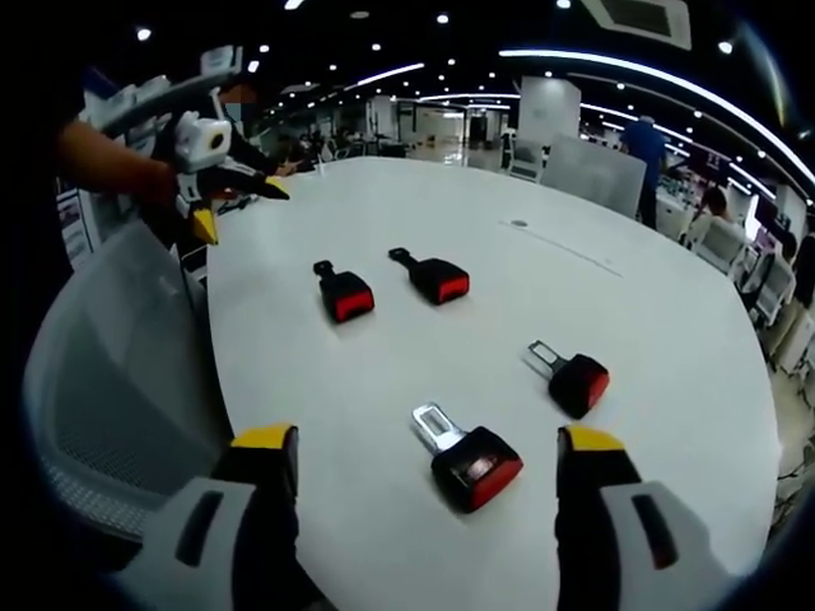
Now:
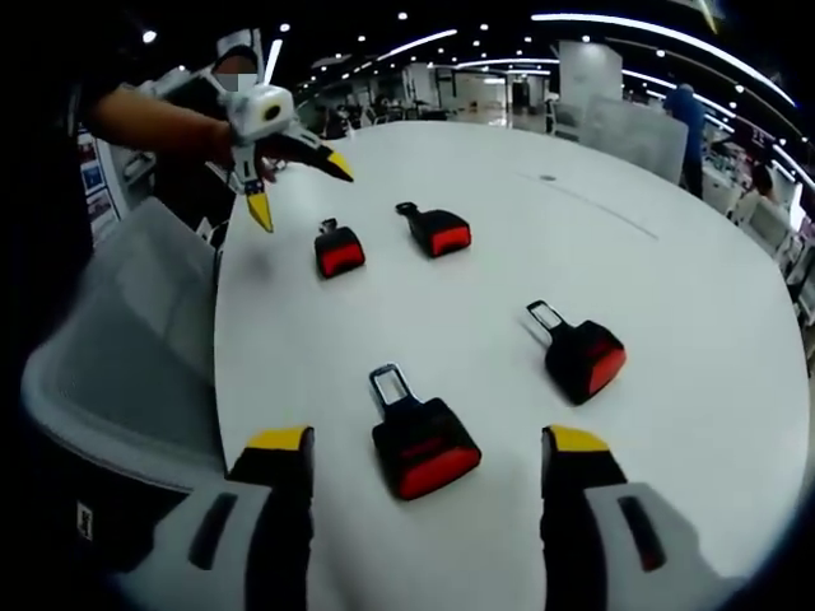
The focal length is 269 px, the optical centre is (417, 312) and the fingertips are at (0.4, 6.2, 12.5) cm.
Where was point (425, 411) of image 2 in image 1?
[474, 438]
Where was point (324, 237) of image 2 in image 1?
[329, 282]
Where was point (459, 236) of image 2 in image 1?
[460, 285]
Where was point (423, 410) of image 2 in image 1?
[471, 437]
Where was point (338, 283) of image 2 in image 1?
[352, 328]
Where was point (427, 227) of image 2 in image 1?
[433, 278]
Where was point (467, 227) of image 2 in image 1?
[467, 277]
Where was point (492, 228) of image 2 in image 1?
[481, 275]
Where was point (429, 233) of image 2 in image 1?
[436, 284]
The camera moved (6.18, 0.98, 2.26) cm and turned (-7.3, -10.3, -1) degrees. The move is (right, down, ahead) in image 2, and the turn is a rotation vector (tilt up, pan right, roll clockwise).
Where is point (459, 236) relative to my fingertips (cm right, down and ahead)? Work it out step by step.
In image 1: (460, 285)
Lens distortion: small
Corrected for the turn = (460, 285) rotated by (7.3, 10.3, 1) degrees = (514, 249)
Shift in x = 514 − 459 = 55 px
Pixels from centre = 514 − 417 = 97 px
Depth = (focal length × move right − pixels from centre × move ahead) / shift = (269 × 6.18 − 97 × 2.26) / 55 = (1662.42 − 219.22) / 55 = 1443.2 / 55 = 26.2 cm
Right of the camera ≈ 4.2 cm
Down from the camera ≈ -7.7 cm
From the fingertips = (right, down, depth) − fingertips = (4.2, -7.7, 26.2) − (0.4, 6.2, 12.5) = (3.8, -13.9, 13.7) cm
If I closed now, would that point be between the fingertips? no
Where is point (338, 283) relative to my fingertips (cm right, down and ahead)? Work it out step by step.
In image 1: (352, 328)
Lens distortion: small
Corrected for the turn = (352, 328) rotated by (7.3, 10.3, 1) degrees = (402, 293)
Shift in x = 402 − 338 = 64 px
Pixels from centre = 402 − 417 = -15 px
Depth = (focal length × move right − pixels from centre × move ahead) / shift = (269 × 6.18 − (-15) × 2.26) / 64 = (1662.42 − (-33.9)) / 64 = 1696.32 / 64 = 26.5 cm
Right of the camera ≈ -8.0 cm
Down from the camera ≈ -3.0 cm
From the fingertips = (right, down, depth) − fingertips = (-8.0, -3.0, 26.5) − (0.4, 6.2, 12.5) = (-8.4, -9.2, 14.0) cm
If I closed now, would that point be between the fingertips? no
